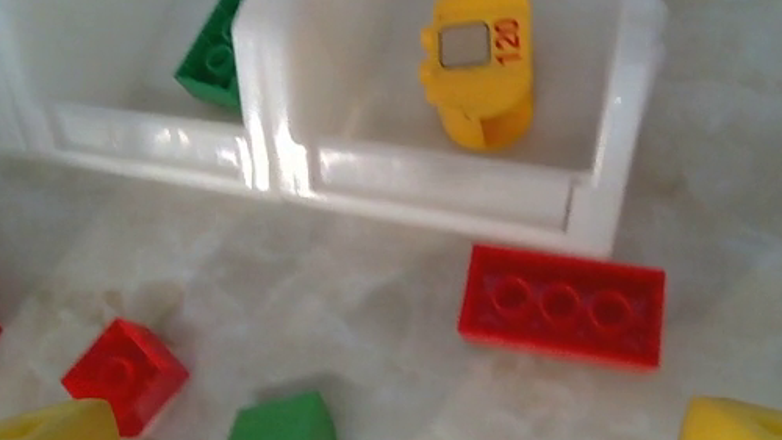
the red lego seen at (532, 301) measured width - 3.3 centimeters
approx. length of the red lego seen at (532, 301) - 6.2 centimeters
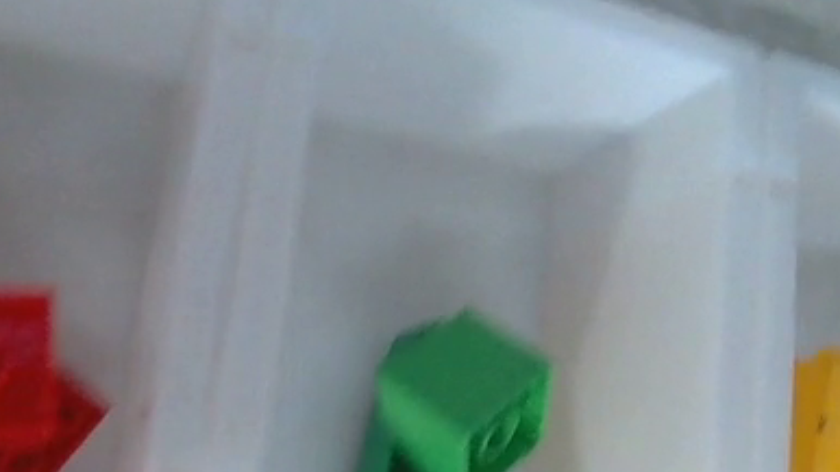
the green brick seen at (464, 388) measured width - 4.4 centimeters
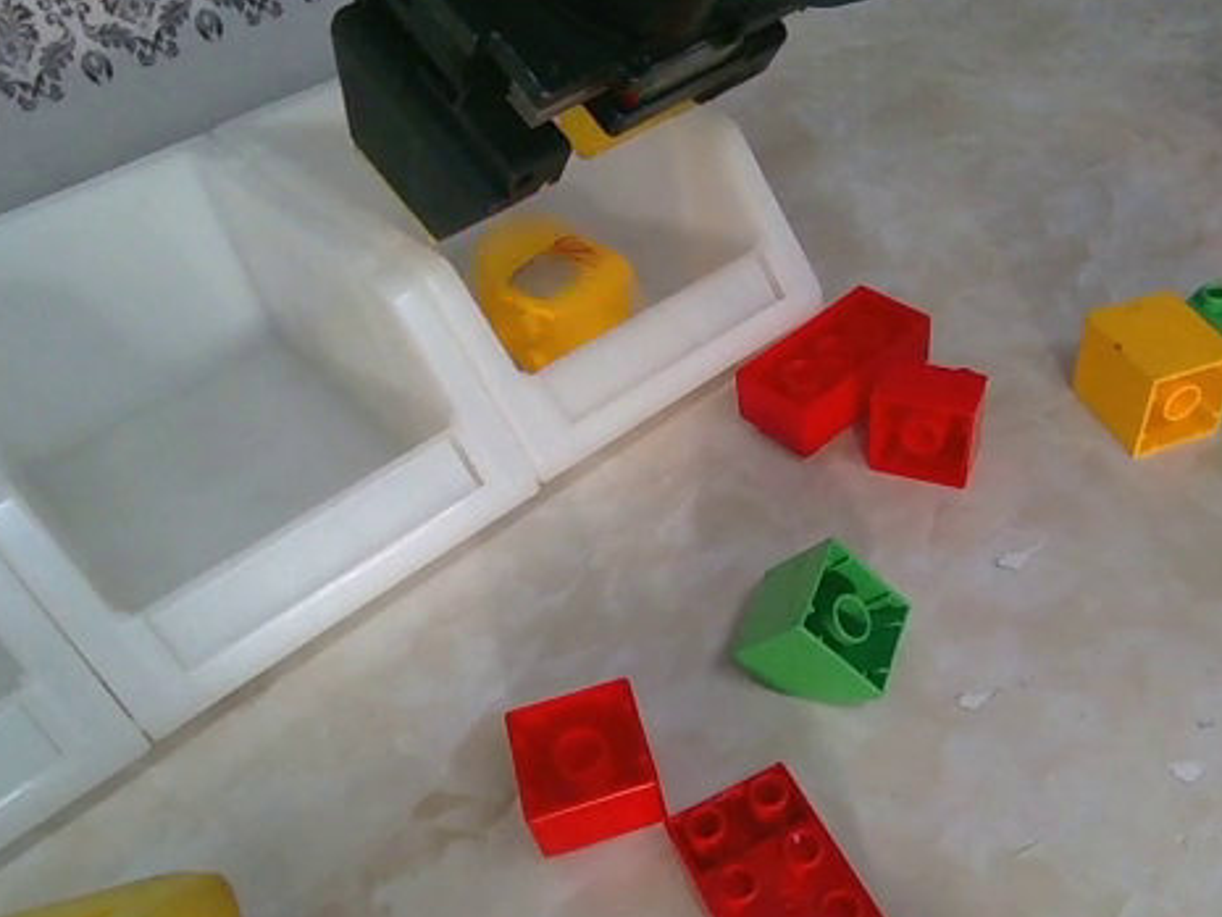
the green lego seen at (826, 621) measured width - 4.1 centimeters
